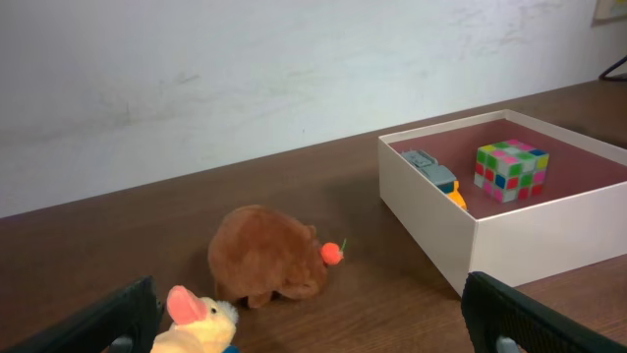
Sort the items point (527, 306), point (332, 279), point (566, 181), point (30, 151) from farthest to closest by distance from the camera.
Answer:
point (30, 151)
point (566, 181)
point (332, 279)
point (527, 306)

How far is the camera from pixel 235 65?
544 millimetres

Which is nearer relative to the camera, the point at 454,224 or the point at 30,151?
the point at 454,224

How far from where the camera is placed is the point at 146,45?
1.631ft

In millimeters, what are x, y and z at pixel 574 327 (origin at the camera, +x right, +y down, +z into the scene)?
(51, 29, 61)

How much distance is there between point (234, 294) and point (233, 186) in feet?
0.86

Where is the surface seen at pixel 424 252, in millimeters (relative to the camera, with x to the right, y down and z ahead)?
(121, 83, 347)

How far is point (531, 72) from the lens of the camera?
2.342 feet

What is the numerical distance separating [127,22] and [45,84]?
0.16 m

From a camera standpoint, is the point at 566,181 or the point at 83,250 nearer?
the point at 566,181

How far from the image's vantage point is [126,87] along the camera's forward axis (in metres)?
0.51

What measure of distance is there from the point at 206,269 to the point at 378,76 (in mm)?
469

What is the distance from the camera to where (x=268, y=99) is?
1.916 ft

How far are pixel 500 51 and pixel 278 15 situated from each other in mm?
478

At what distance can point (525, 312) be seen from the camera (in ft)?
0.23

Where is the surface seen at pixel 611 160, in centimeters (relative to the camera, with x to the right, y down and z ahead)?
(29.7, -1.6, 31.3)

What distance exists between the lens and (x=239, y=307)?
0.31 m

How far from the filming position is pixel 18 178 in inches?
20.73

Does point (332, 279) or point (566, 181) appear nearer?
point (332, 279)

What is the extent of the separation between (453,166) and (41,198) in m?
0.68

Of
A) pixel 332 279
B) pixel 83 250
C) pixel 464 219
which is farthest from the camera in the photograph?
pixel 83 250

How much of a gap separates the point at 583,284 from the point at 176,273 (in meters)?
0.41

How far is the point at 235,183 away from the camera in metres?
0.55
